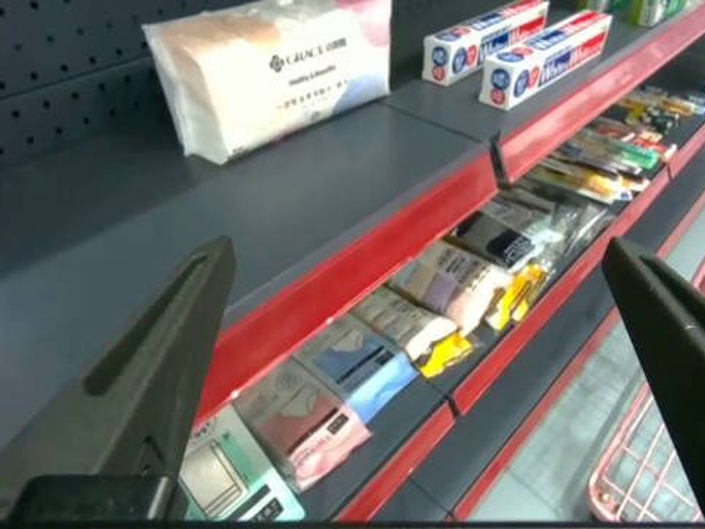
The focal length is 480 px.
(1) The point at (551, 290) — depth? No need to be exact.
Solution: about 0.85 m
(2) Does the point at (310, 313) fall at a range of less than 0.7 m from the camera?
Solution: yep
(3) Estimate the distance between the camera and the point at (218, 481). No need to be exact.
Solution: about 0.58 m
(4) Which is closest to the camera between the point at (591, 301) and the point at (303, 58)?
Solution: the point at (303, 58)
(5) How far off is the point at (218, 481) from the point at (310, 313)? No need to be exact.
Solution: about 0.36 m
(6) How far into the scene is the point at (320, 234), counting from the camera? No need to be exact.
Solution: about 0.34 m
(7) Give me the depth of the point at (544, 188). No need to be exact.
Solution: about 1.00 m
